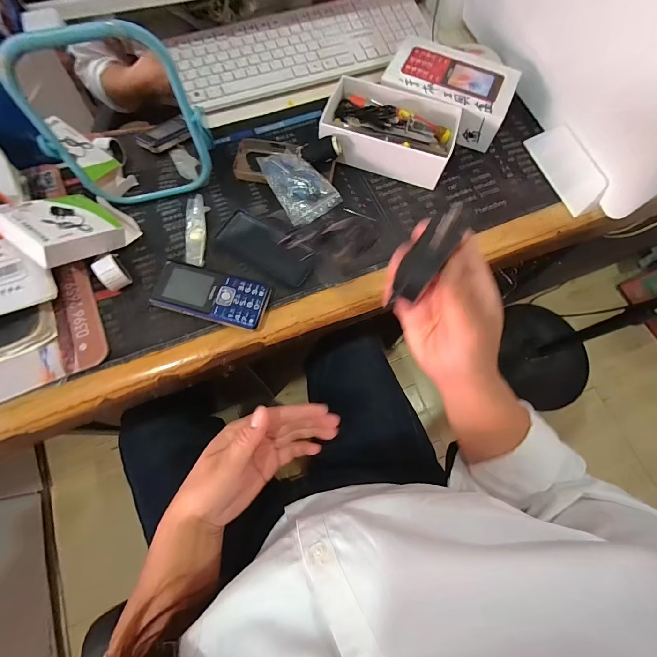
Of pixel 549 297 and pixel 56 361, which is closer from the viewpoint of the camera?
pixel 56 361

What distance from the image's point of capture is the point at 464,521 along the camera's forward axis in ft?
0.751

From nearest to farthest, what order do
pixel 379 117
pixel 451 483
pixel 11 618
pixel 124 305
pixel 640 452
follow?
pixel 451 483 → pixel 124 305 → pixel 379 117 → pixel 11 618 → pixel 640 452

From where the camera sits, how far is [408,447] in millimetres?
529

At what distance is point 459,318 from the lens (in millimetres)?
249

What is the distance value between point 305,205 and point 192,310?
19.2 cm

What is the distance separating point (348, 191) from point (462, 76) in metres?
0.218

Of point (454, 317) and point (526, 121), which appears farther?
point (526, 121)

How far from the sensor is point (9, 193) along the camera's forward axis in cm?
40.6

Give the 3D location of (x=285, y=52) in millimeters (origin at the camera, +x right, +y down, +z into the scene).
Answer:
(-65, -418, 502)

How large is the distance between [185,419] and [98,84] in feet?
2.345

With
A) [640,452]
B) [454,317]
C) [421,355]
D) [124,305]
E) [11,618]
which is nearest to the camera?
[454,317]

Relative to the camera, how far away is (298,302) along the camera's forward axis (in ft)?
1.301

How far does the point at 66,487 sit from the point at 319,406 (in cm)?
110.0

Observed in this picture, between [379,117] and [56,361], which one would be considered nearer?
[56,361]

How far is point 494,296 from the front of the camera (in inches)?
9.98

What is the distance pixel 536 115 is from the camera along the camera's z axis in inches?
19.40

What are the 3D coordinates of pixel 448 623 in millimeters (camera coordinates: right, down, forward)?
(66, 161, 181)

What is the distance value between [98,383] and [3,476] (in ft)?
2.817

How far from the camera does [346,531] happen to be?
232mm

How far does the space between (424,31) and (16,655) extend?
151.5 cm

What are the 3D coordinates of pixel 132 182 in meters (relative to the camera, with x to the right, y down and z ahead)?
(-0.267, -0.199, 0.452)

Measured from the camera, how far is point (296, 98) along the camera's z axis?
0.493 m
